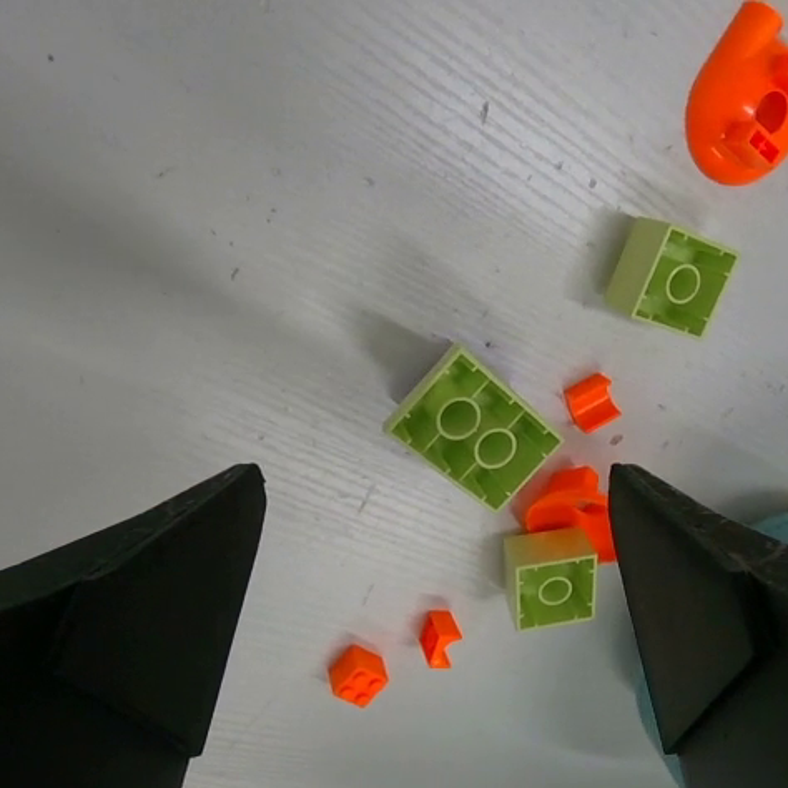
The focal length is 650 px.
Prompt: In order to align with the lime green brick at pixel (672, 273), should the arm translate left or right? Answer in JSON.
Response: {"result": "right"}

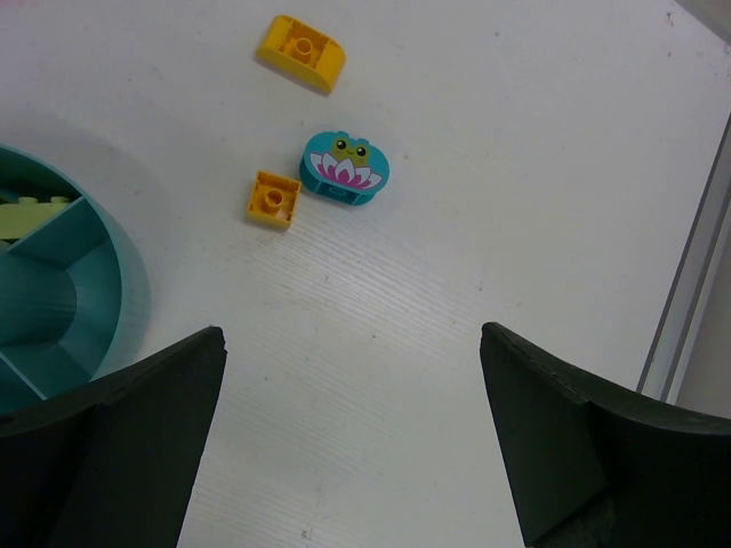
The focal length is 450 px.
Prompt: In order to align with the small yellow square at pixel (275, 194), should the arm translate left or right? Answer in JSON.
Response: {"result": "left"}

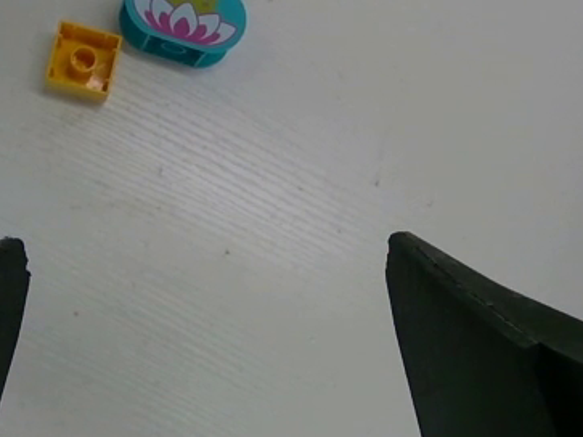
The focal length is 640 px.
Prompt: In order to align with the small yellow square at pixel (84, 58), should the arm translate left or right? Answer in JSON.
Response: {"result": "left"}

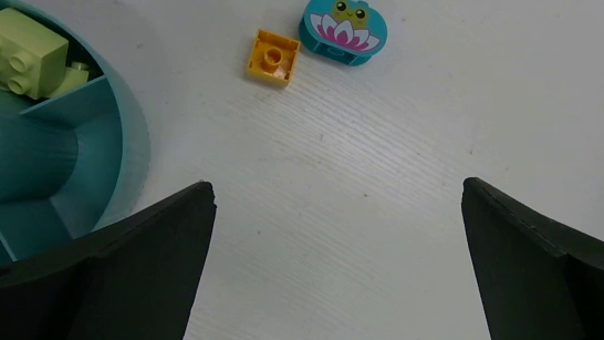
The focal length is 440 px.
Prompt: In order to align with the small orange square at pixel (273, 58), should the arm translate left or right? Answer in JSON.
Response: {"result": "left"}

